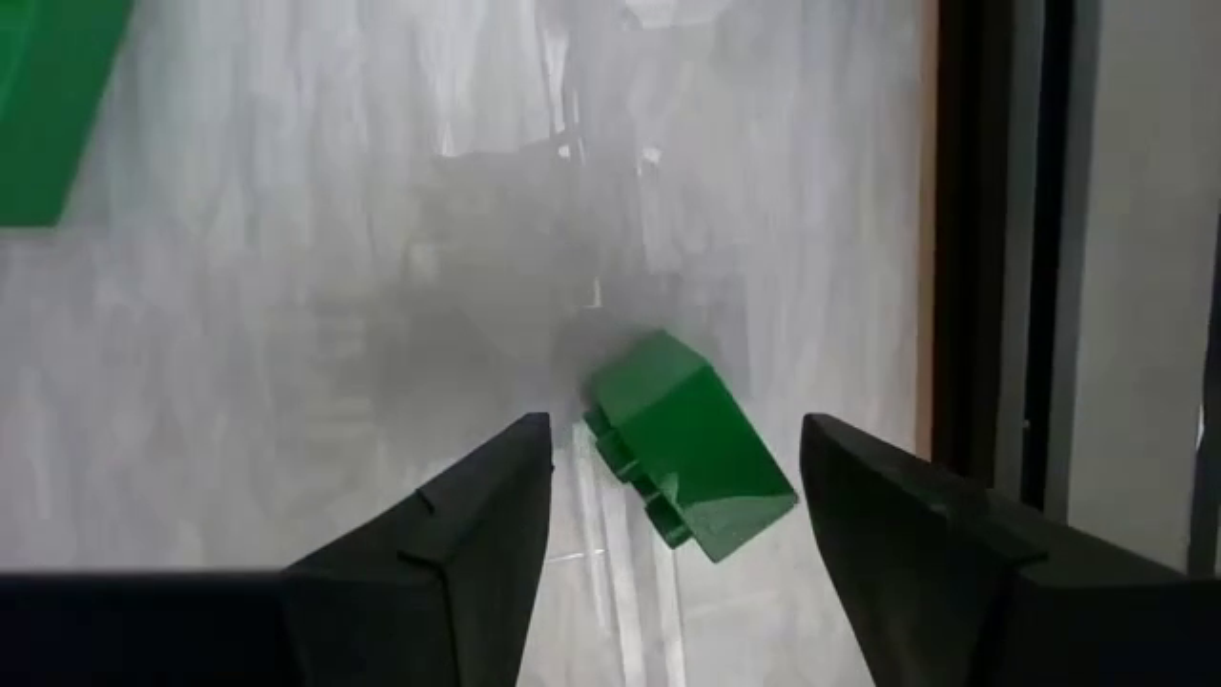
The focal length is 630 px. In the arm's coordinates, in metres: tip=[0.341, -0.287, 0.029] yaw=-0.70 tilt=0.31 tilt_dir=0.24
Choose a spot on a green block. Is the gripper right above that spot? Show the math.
Green block: at (685, 445)
Spot straight below the gripper: (672, 451)
Gap right in the image ≈ 0.002 m
Gap up in the image ≈ 0.001 m
Image right, in the arm's axes = (cos(yaw), sin(yaw)) = (cos(-0.70), sin(-0.70)) = (0.765, -0.644)
Image up, in the arm's axes = (-sin(yaw), cos(yaw)) = (0.644, 0.765)
Move = gap right × image right + gap up × image up = 0.002 × (0.765, -0.644) + 0.001 × (0.644, 0.765) = (0.002, -0.001) m
New position = tip + move = (0.341, -0.287) + (0.002, -0.001) = (0.343, -0.288) m
Length of the move = √(0.002² + (-0.001)²) = 0.002 m
Lined up (within 0.02 m)? 0.002 < 0.02, so yes
